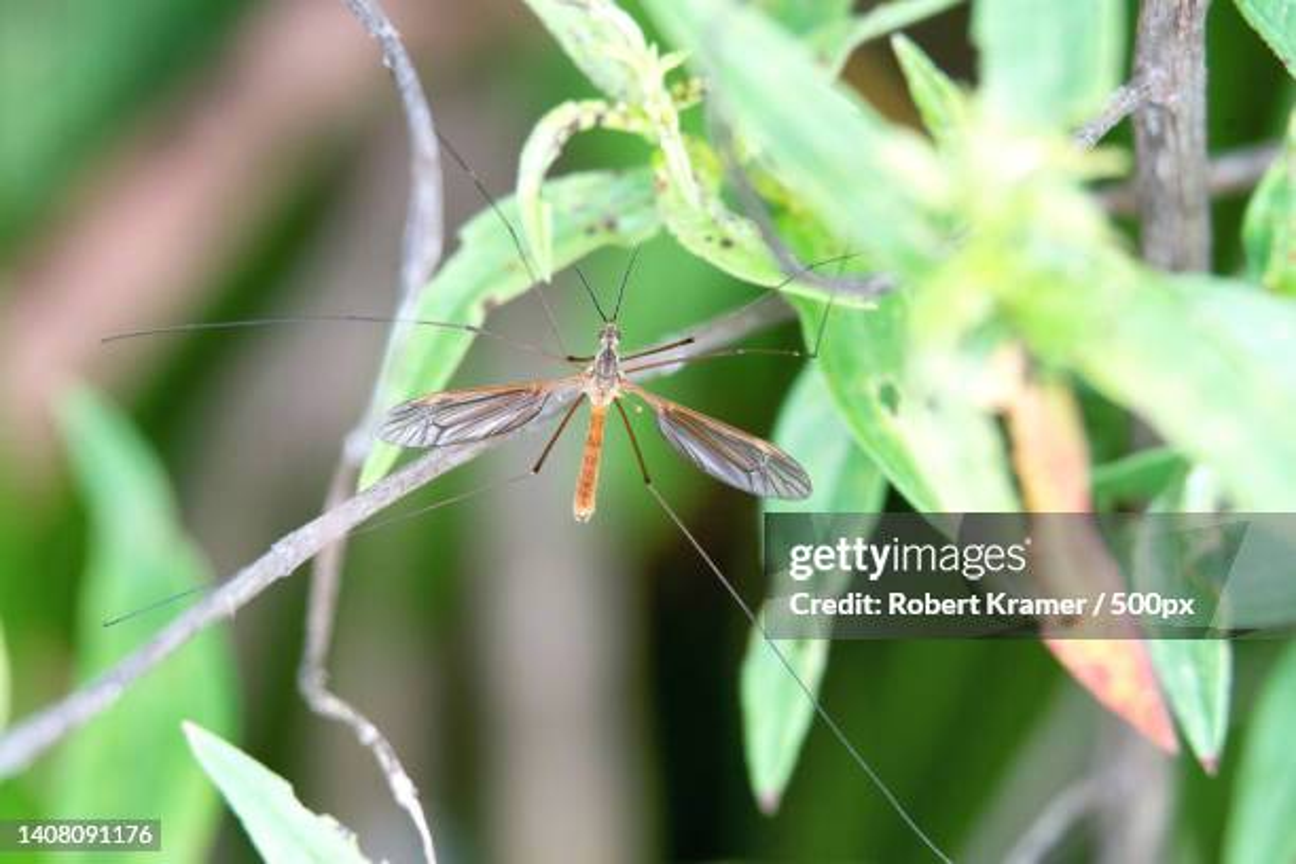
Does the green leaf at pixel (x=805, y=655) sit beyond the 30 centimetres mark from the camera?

No.

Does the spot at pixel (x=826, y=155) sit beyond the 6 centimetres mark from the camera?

Yes.

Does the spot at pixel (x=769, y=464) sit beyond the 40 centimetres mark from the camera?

No.

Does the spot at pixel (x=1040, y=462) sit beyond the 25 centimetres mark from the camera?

No.

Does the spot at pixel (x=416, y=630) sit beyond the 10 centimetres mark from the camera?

Yes.

